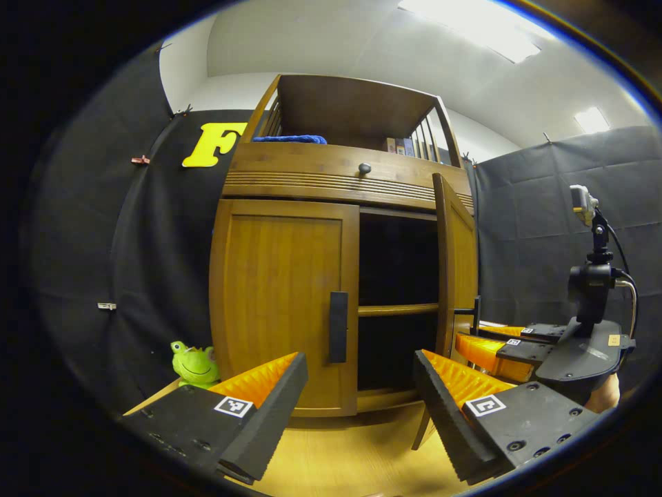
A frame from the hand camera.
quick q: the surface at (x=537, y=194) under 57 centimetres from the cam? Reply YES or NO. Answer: NO
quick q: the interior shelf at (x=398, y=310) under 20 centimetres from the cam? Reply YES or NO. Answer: NO
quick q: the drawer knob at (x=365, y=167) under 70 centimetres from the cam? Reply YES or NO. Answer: YES
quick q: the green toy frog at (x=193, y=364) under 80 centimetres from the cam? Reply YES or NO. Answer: YES
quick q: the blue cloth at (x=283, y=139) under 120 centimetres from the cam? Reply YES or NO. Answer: YES
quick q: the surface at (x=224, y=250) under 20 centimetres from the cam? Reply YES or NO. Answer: NO
